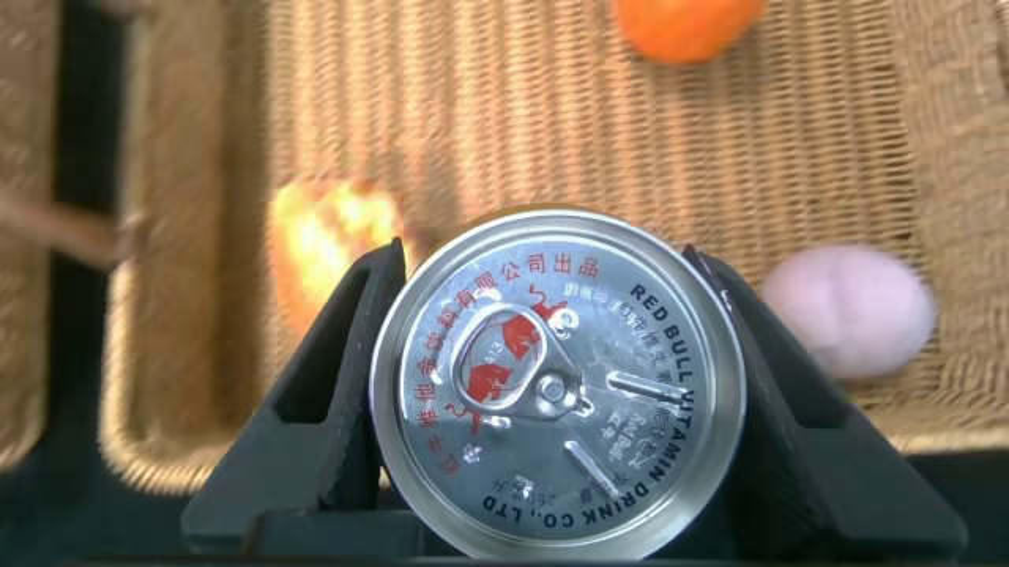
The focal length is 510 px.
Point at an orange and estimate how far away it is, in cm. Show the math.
Pixel: (685, 24)
Edges: (621, 31), (743, 31)
Span in the image = 743 - 621 = 122 px
True span: about 5.8 cm
Distance = focal length * true span / span in the image = 510 * 5.8 / 122 = 24.2 cm
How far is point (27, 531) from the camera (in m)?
0.249
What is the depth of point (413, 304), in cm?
9.4
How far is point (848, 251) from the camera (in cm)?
23.4
